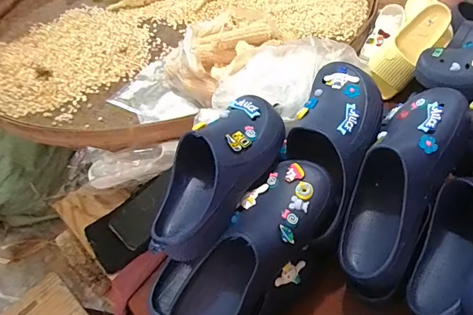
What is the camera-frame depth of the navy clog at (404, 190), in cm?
51.0
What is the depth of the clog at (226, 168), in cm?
50.5
